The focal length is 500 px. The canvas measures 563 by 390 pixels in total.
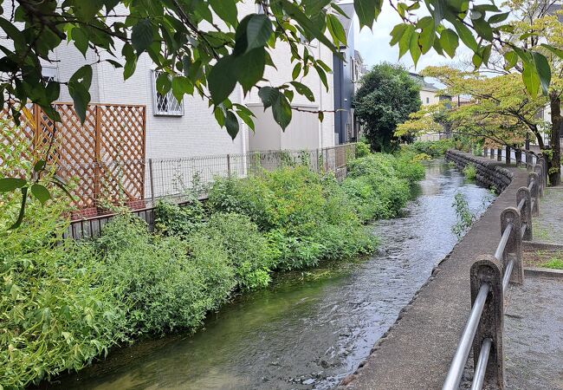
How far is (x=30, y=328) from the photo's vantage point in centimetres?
479

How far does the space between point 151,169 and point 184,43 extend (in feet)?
26.7

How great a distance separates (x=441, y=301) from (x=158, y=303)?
12.0 feet

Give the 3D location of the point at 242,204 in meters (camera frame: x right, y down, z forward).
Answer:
(-0.83, 0.21, 10.84)

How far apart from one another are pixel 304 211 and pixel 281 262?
191 cm

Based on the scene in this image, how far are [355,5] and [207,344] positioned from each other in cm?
627

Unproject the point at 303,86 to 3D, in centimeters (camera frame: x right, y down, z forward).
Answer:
(7, -32, 149)

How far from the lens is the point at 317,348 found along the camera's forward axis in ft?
21.6

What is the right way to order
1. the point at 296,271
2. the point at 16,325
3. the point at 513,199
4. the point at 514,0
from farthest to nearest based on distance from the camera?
1. the point at 514,0
2. the point at 513,199
3. the point at 296,271
4. the point at 16,325

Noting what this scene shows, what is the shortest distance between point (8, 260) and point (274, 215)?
6.44m

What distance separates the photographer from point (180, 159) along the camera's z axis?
412 inches

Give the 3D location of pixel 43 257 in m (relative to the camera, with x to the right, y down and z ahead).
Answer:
(-2.57, 0.68, 5.44)

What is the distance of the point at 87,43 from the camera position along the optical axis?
1740mm

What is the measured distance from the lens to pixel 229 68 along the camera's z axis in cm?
87

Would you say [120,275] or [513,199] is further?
[513,199]

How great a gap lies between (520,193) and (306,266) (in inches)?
176

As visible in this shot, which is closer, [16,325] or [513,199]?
[16,325]

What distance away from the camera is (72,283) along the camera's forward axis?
5488 mm

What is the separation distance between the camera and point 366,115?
33.2m

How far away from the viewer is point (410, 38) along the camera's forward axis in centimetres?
170

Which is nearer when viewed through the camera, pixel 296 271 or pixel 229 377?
pixel 229 377

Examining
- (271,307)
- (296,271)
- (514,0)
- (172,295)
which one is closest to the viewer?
(172,295)

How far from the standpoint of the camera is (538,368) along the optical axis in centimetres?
394
